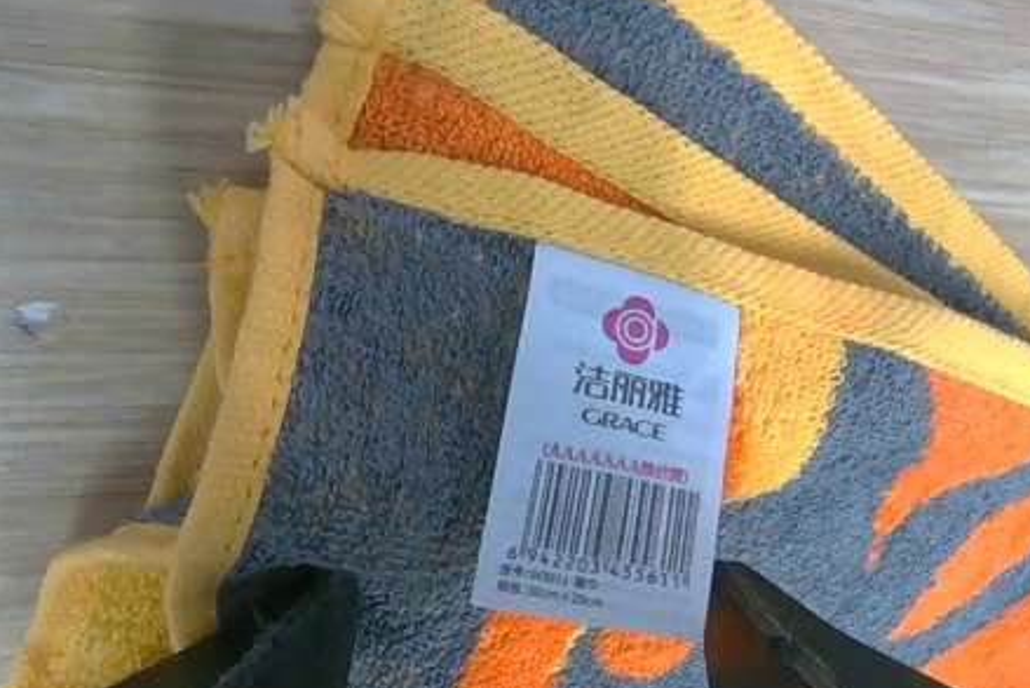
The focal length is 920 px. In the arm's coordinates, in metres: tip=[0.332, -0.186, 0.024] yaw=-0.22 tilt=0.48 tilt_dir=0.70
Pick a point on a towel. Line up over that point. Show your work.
Towel: at (958, 477)
Going straight down, the gripper lands at: (535, 578)
Gap right in the image ≈ 0.084 m
Gap up in the image ≈ 0.003 m
Image right, in the arm's axes = (cos(yaw), sin(yaw)) = (cos(-0.22), sin(-0.22)) = (0.976, -0.218)
Image up, in the arm's axes = (-sin(yaw), cos(yaw)) = (0.218, 0.976)
Move = gap right * image right + gap up * image up = 0.084 * (0.976, -0.218) + 0.003 * (0.218, 0.976) = (0.083, -0.015) m
New position = tip + move = (0.332, -0.186) + (0.083, -0.015) = (0.415, -0.201) m
Distance to move = sqrt(0.083^2 + (-0.015)^2) = 0.084 m
Lined up to begin with (within 0.02 m)? 0.084 >= 0.02, so no
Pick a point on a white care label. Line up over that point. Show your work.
White care label: at (604, 513)
Going straight down, the gripper lands at: (535, 578)
Gap right in the image ≈ 0.007 m
Gap up in the image ≈ 0.018 m
Image right, in the arm's axes = (cos(yaw), sin(yaw)) = (cos(-0.22), sin(-0.22)) = (0.976, -0.218)
Image up, in the arm's axes = (-sin(yaw), cos(yaw)) = (0.218, 0.976)
Move = gap right * image right + gap up * image up = 0.007 * (0.976, -0.218) + 0.018 * (0.218, 0.976) = (0.011, 0.016) m
New position = tip + move = (0.332, -0.186) + (0.011, 0.016) = (0.343, -0.170) m
Distance to move = sqrt(0.011^2 + 0.016^2) = 0.019 m
Lined up to begin with (within 0.02 m)? 0.019 < 0.02, so yes
